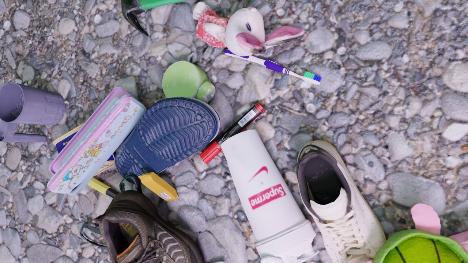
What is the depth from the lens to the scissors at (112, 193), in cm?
65.9
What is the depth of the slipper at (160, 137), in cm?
61.1
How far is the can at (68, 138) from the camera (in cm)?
69.5
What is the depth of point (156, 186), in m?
0.604
